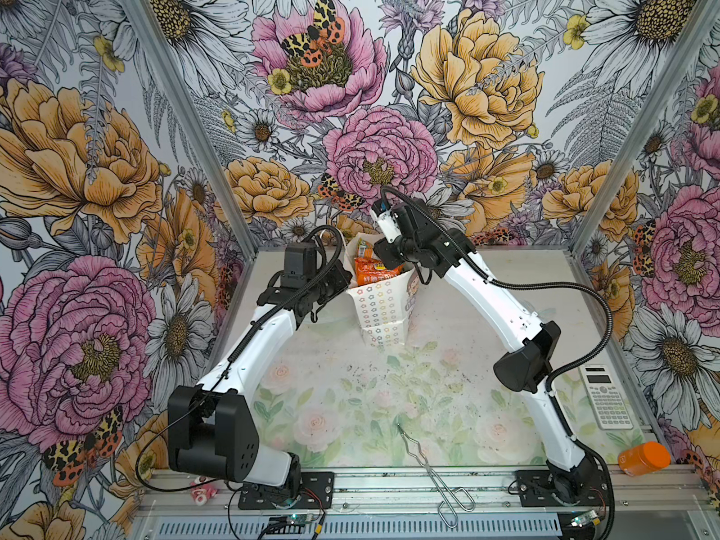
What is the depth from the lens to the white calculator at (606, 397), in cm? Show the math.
Opposite edges: (590, 402), (622, 392)
Physical size ≈ 8.9 cm
Size in the image = √((622 - 590)² + (402 - 392)²) = 34 px
Focal length ≈ 340 px
Distance from the camera = focal length × physical size / size in the image = 340 × 8.9 / 34 = 89.0 cm
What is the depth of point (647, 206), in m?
0.930
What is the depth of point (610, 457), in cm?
80.2
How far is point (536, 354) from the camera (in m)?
0.546
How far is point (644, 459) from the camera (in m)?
0.714
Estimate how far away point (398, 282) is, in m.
0.812
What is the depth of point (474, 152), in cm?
99.7
